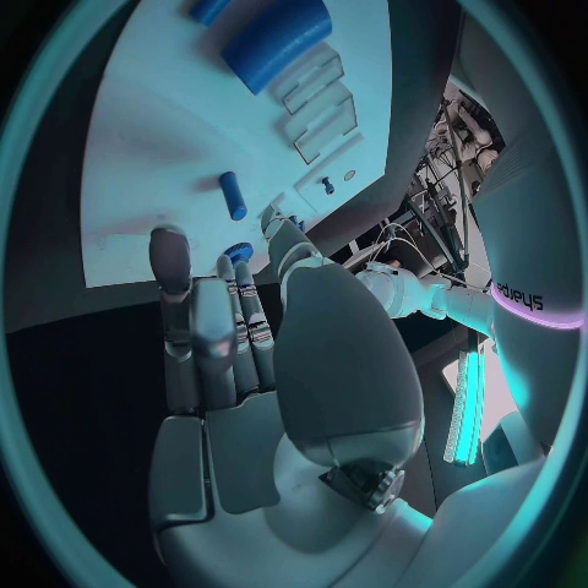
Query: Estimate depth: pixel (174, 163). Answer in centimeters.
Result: 10.1cm
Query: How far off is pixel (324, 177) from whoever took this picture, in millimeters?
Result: 215mm
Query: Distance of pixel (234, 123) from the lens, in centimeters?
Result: 10.3cm
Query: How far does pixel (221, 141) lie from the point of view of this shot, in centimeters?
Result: 11.1cm
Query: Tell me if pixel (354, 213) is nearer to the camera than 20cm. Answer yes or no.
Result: no
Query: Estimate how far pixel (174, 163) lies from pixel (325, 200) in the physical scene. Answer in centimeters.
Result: 24.8cm
